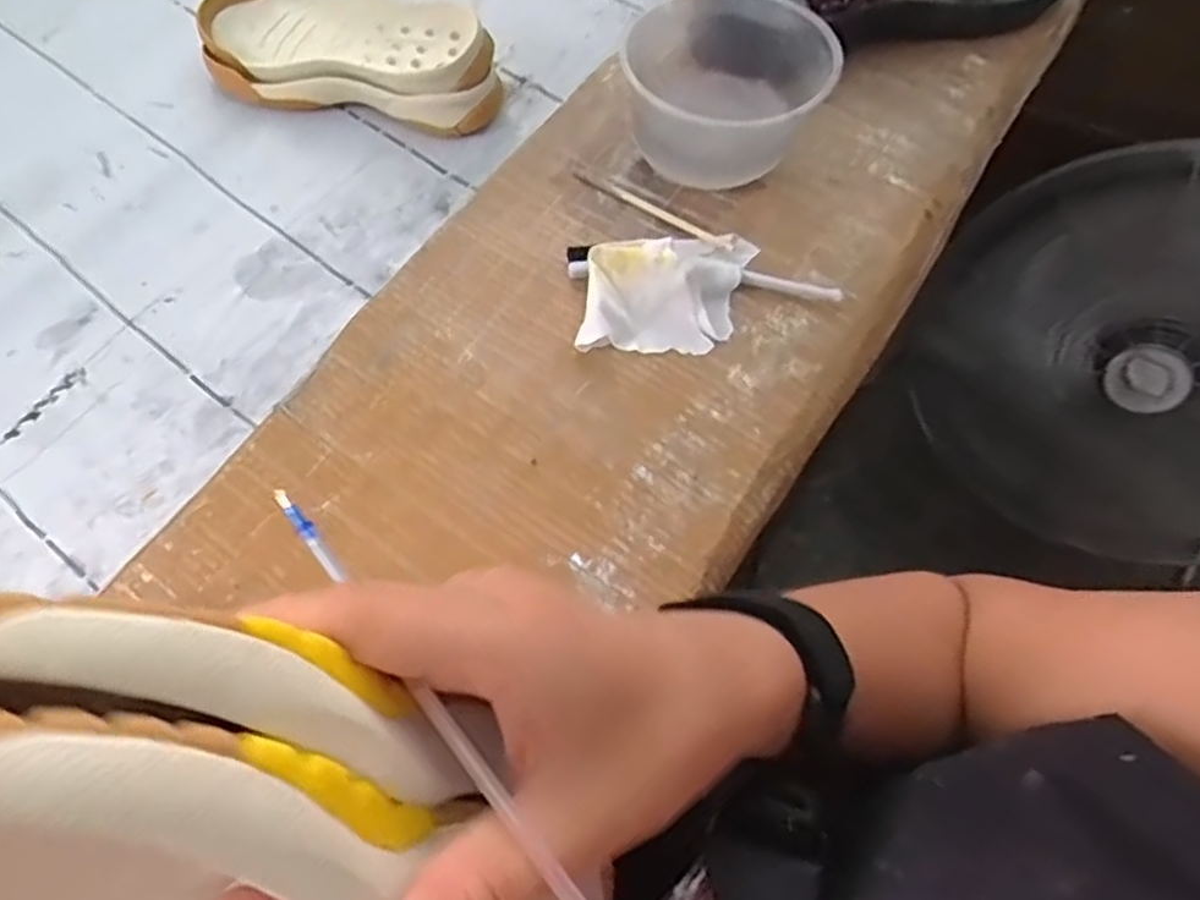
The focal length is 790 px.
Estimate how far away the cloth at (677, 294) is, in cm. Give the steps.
Edge pixels: (580, 265), (743, 269)
Physical size ≈ 10.1 cm
Apparent size = √((743 - 580)² + (269 - 265)²) = 163 px
Distance from the camera = focal length × physical size / apparent size = 790 × 10.1 / 163 = 49.0 cm
